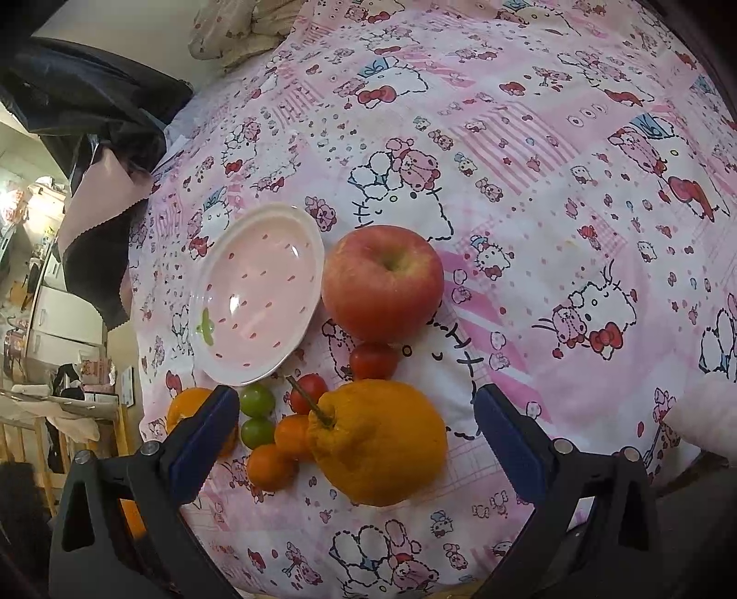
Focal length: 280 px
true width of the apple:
0.08 meters
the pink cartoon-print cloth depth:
0.18 meters
